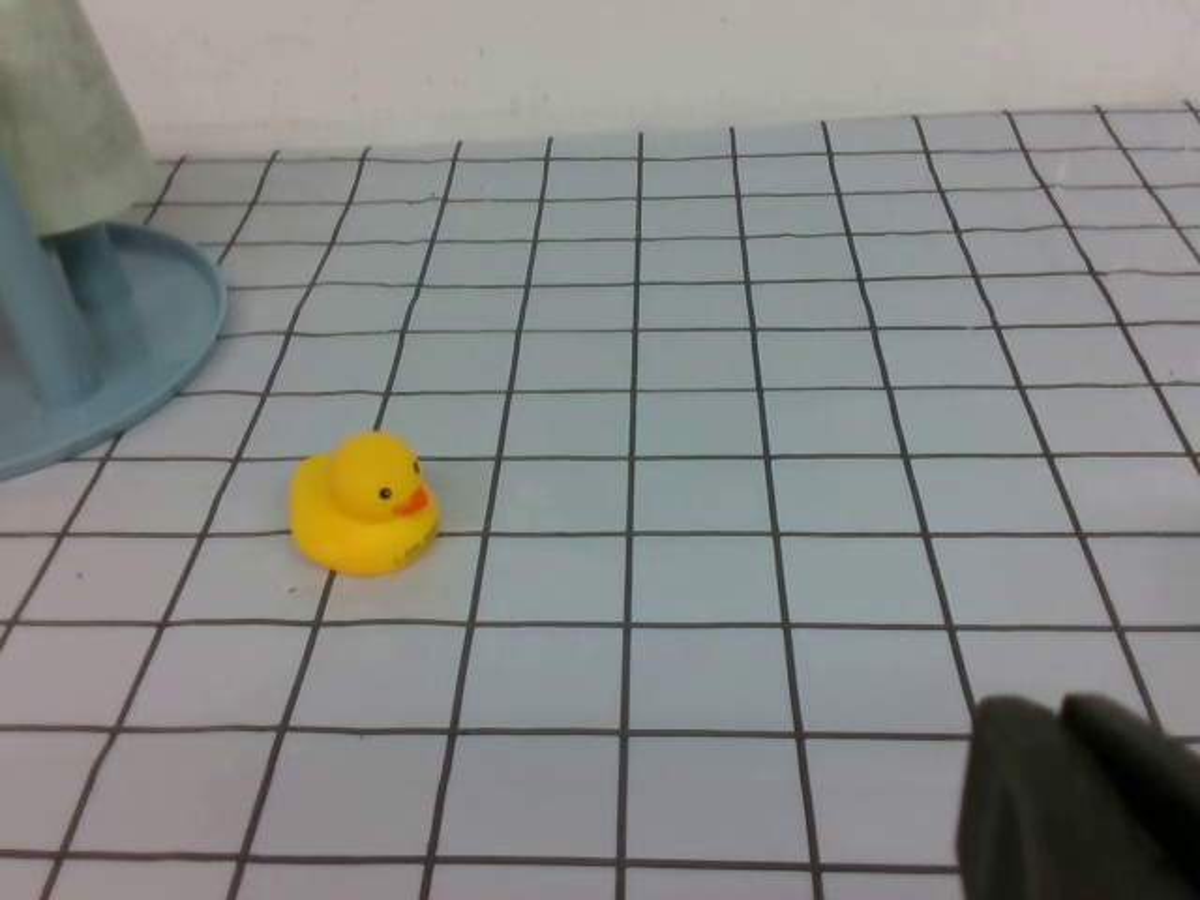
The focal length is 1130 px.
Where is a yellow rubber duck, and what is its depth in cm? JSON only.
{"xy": [364, 507], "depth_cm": 29.5}
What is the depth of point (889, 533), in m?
0.313
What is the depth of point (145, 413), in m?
0.355
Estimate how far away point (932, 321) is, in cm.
38.6
